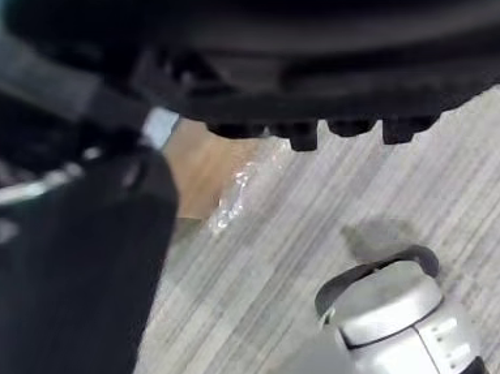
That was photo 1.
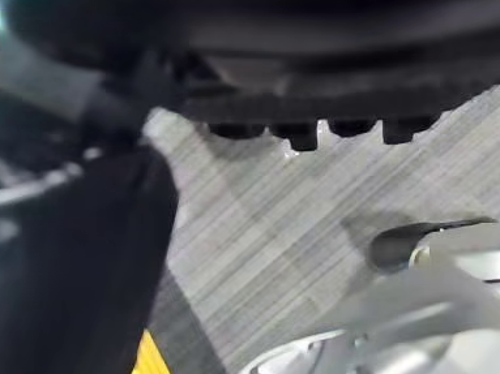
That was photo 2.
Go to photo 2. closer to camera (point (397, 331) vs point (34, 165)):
Point (34, 165)
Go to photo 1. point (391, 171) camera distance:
62.0 centimeters
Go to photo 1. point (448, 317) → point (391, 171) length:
40.8 centimeters
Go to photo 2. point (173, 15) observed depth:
4.3 centimeters
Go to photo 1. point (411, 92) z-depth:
5.5 centimeters
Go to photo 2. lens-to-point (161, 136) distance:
82.4 centimeters
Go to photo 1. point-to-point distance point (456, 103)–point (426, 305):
20.7 centimeters
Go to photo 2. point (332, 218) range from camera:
65.3 centimeters
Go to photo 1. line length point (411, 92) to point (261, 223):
63.5 centimeters
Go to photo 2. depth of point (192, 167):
78.1 centimeters
